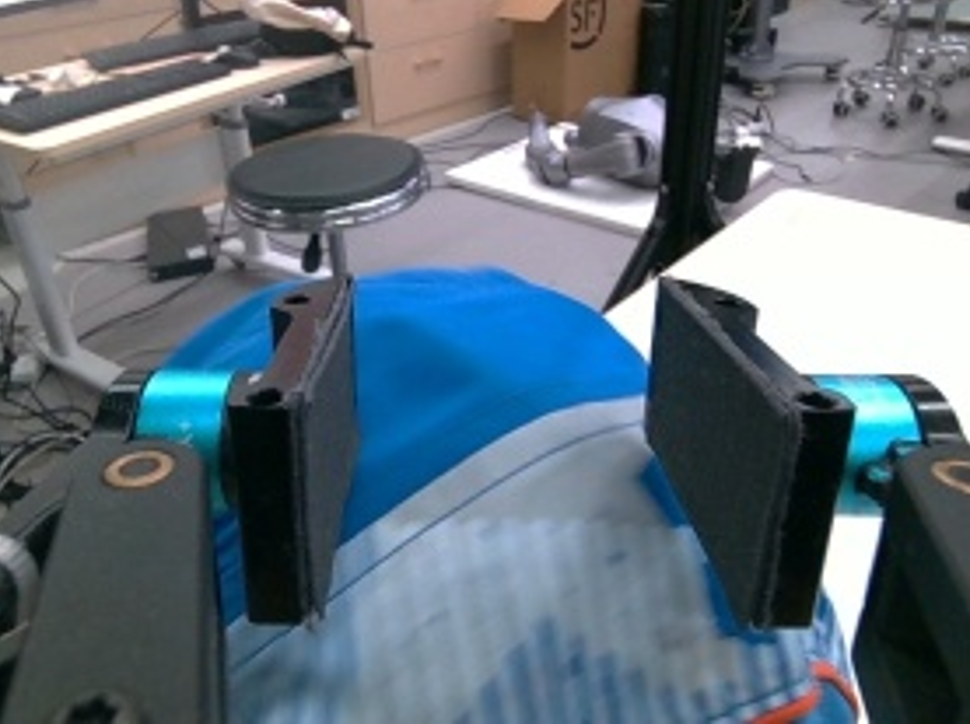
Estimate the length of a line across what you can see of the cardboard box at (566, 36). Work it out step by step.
Actual size ≈ 53.7 cm
Edges: (513, 44), (638, 26)
Size in pixels = √((638 − 513)² + (44 − 26)²) = 126 px
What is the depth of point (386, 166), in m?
1.19
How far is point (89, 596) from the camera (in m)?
0.05
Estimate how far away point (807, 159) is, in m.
2.64
